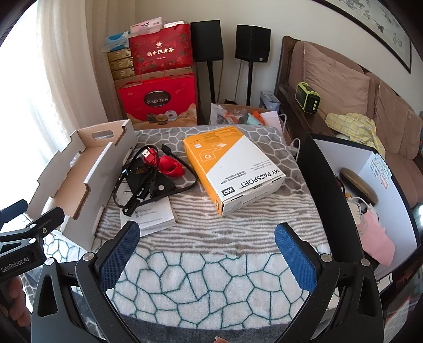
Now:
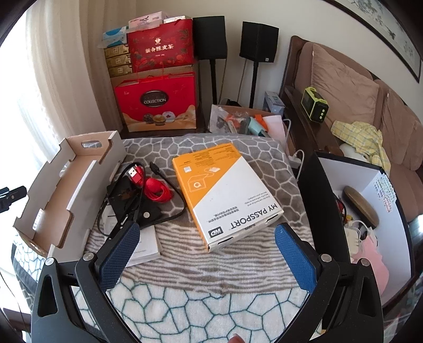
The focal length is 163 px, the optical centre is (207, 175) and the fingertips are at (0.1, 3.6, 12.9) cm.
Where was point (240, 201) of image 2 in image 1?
[247, 167]
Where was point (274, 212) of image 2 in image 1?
[277, 175]
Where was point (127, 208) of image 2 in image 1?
[142, 183]
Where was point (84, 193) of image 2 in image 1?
[100, 170]
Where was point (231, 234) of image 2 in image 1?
[242, 192]
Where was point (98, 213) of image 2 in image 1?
[112, 192]
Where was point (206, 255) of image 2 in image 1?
[220, 219]
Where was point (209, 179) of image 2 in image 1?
[218, 152]
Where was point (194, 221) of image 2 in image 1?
[206, 189]
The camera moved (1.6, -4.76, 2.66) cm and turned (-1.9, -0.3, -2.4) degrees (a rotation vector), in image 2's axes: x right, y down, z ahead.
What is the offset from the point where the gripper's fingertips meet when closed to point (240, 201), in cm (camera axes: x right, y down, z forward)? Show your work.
Match in image 1: (247, 167)
Lens distortion: small
Corrected for the turn = (247, 167) rotated by (1.9, 0.3, 2.4) degrees = (248, 163)
Parallax in y = 163 − 201 = -38 px
Pixels from centre = 163 − 175 = -12 px
Depth = (focal length × move down − pixels from centre × move ahead) / parallax = (163 × (-4.76) − (-12) × 2.66) / (-38) = (-775.88 − (-31.92)) / (-38) = -743.96 / (-38) = 19.6 cm
Right of the camera ≈ 4.1 cm
Down from the camera ≈ 3.2 cm
Offset = (right, down, depth) − fingertips = (4.1, 3.2, 19.6) − (0.1, 3.6, 12.9) = (4.0, -0.4, 6.7) cm
Between the fingers? no
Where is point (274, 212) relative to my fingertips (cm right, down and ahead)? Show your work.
Match in image 1: (277, 175)
Lens distortion: too large to triangulate
Depth ≈ 18.1 cm
Right of the camera ≈ 8.0 cm
Down from the camera ≈ 4.4 cm
Offset = (right, down, depth) − fingertips = (8.0, 4.4, 18.1) − (0.1, 3.6, 12.9) = (7.9, 0.8, 5.2) cm
Between the fingers? no
